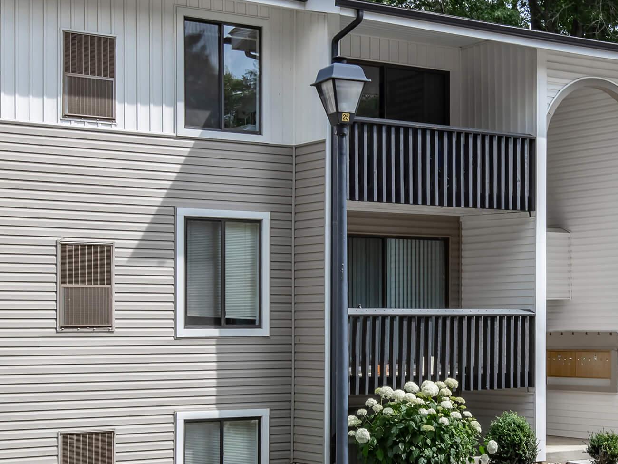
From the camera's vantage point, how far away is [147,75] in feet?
51.4

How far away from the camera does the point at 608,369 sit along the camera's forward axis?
19905 millimetres

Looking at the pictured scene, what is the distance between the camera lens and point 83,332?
15.0 metres

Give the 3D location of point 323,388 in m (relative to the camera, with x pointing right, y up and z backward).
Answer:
(0.20, -2.16, -16.13)

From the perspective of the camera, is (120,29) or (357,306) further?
(357,306)

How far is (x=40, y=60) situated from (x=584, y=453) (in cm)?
1046

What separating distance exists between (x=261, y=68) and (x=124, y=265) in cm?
351

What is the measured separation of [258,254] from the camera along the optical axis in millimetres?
16591

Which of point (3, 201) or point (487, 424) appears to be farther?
point (487, 424)

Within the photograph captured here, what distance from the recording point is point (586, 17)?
3286 centimetres

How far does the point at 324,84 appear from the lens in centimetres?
1067

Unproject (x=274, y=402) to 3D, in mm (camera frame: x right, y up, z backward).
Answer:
(-487, -2411, -16505)

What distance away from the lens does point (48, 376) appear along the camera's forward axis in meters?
14.7

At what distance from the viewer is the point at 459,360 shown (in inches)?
689

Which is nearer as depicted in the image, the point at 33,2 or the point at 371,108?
the point at 33,2

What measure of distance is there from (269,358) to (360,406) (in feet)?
8.72

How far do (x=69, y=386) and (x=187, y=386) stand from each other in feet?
5.63

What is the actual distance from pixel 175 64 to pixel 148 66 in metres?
0.41

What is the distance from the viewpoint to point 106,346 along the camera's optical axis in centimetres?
1516

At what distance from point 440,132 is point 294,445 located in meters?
5.05

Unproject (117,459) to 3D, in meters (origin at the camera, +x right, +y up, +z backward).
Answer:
(-2.50, -2.96, -15.16)
